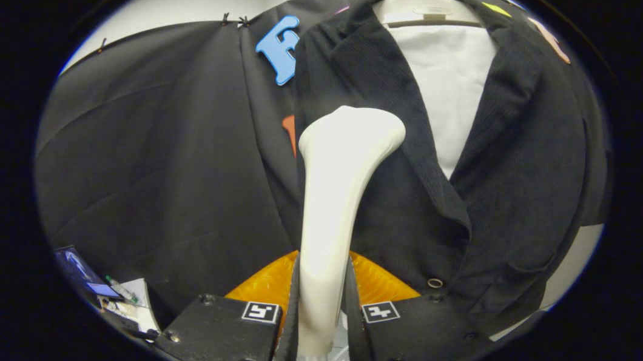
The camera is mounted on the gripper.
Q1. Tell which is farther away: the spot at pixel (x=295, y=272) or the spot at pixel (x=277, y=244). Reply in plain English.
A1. The spot at pixel (x=277, y=244), by depth.

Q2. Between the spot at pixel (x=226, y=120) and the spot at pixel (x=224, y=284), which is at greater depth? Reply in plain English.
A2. The more distant is the spot at pixel (x=224, y=284).

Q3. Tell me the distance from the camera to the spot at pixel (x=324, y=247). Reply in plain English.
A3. Roughly 11.6cm from the viewpoint.

